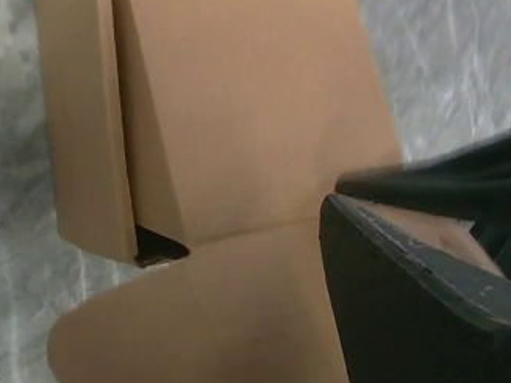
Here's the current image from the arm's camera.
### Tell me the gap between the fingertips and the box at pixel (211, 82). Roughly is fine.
0.05 meters

